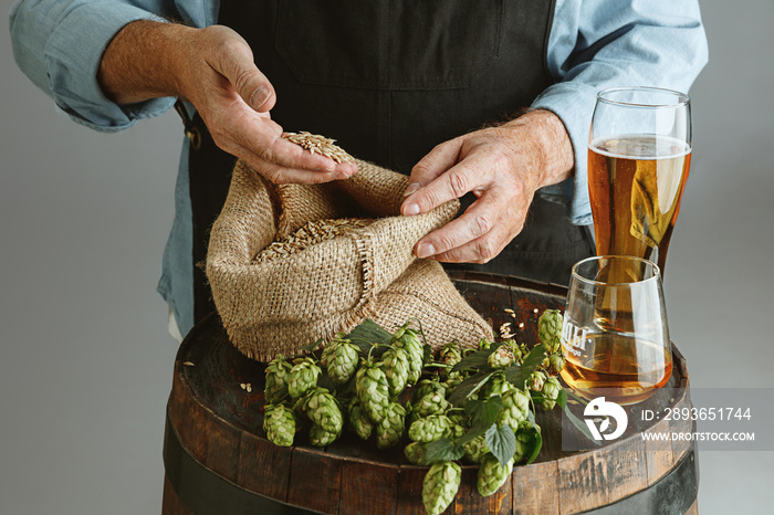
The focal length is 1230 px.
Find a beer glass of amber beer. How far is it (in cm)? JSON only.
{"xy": [637, 169], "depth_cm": 111.6}
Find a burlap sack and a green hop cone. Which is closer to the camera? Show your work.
Burlap sack: pixel (330, 265), depth ≈ 107.7 cm
Green hop cone: pixel (373, 391), depth ≈ 97.1 cm
Comparison: 97.1 < 107.7
Answer: green hop cone
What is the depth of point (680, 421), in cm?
102.9
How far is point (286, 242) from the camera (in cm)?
119.1
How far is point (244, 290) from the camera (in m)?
1.07
